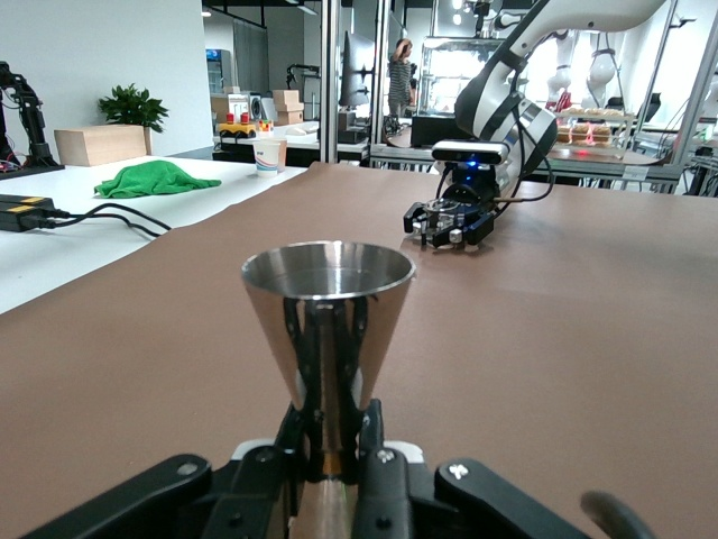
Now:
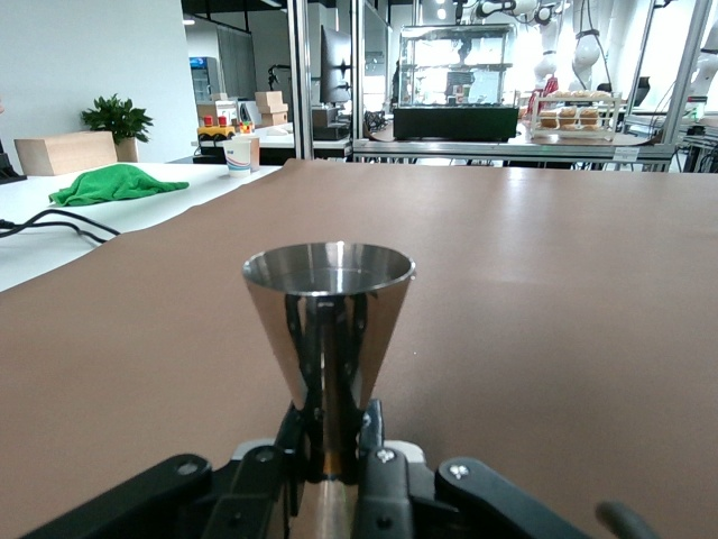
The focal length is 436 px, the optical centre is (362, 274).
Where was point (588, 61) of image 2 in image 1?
[603, 79]
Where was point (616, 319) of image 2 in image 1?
[621, 330]
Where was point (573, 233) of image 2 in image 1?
[584, 249]
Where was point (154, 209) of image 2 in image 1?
[193, 205]
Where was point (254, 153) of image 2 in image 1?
[281, 154]
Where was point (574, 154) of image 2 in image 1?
[584, 170]
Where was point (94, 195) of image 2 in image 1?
[136, 189]
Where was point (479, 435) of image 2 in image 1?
[508, 417]
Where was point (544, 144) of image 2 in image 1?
[556, 158]
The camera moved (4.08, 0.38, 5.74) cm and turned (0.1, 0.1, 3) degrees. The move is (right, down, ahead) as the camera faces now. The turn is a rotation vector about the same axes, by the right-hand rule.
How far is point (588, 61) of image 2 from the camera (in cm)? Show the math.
Match in image 1: (603, 79)
Lens distortion: small
Without the rotation = (603, 79) rotated by (-0.1, -0.1, -3) degrees = (591, 68)
Disparity in y = 68 - 61 = 7 px, too small to triangulate
Depth by eye ≈ 200.1 cm
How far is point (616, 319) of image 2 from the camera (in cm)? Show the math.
Match in image 1: (621, 330)
Lens distortion: small
Without the rotation = (621, 330) rotated by (-0.1, -0.1, -3) degrees = (623, 317)
Disparity in x = 623 - 616 = 7 px, too small to triangulate
Depth by eye ≈ 37.7 cm
